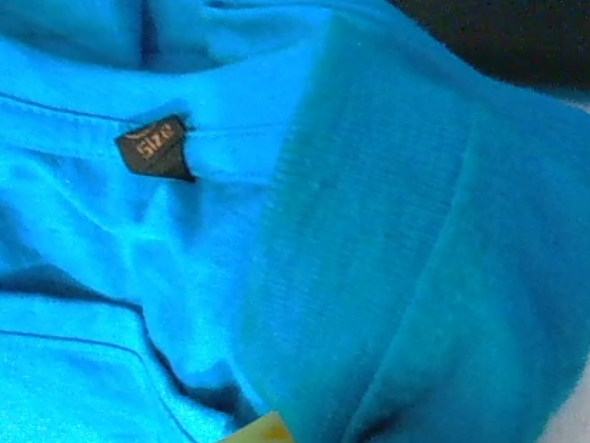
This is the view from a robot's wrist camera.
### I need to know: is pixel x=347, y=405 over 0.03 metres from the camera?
Yes.

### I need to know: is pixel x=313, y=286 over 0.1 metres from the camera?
No.

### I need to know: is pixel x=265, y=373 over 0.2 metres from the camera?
No.

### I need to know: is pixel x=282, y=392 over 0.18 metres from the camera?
No.

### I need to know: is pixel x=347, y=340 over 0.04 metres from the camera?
Yes.

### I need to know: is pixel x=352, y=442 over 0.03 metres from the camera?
Yes.

